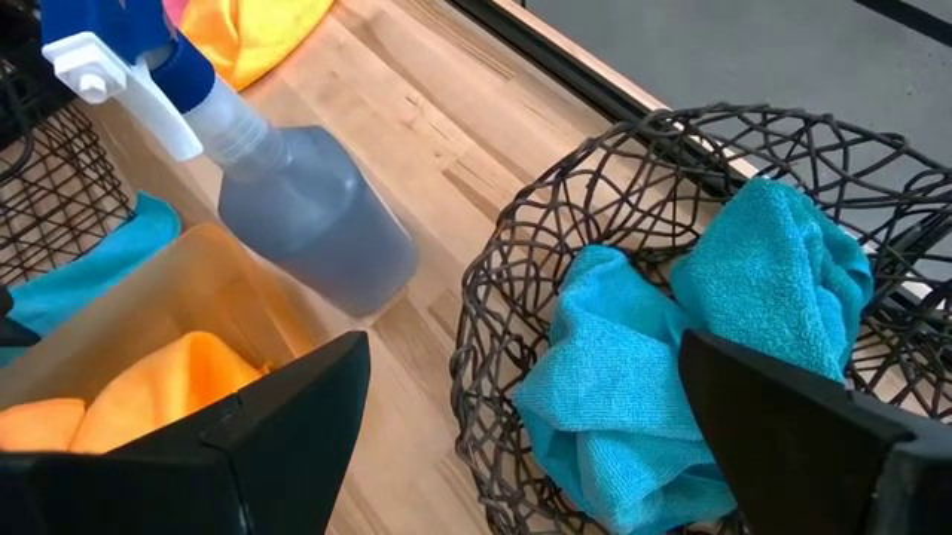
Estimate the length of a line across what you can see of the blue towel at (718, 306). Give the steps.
Physical size ≈ 22.6 cm
Endpoints: (564, 489), (809, 200)
Apparent size = √((809 − 564)² + (489 − 200)²) = 379 px
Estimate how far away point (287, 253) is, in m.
0.297
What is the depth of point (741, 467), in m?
0.085
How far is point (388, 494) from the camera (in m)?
0.351
